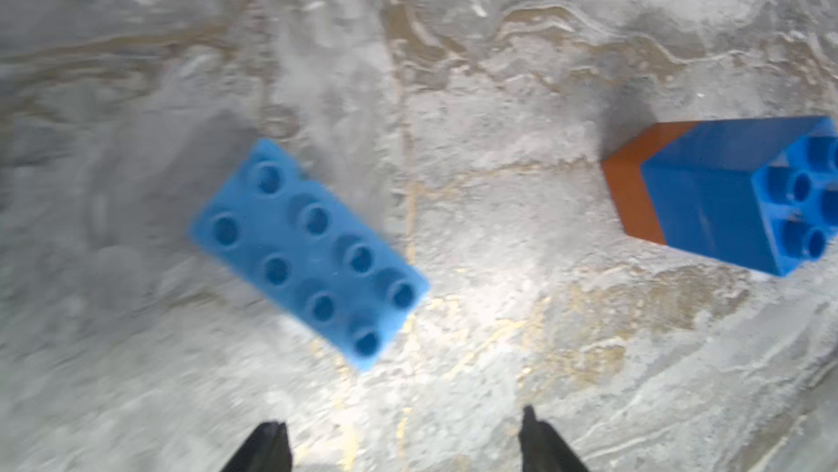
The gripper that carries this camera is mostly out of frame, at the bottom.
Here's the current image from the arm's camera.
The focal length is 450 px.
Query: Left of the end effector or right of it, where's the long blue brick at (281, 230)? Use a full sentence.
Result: In this image, the long blue brick at (281, 230) sits on the gripper's left.
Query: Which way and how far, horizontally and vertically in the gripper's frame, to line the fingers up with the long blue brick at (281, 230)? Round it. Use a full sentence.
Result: Aligning the claw with the long blue brick at (281, 230) in the gripper's own frame takes 3 cm to the left and 3 cm up.
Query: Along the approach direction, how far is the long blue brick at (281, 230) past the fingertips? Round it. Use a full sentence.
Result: Projected onto the approach axis, the distance from the fingertips to the long blue brick at (281, 230) comes to 4 cm.
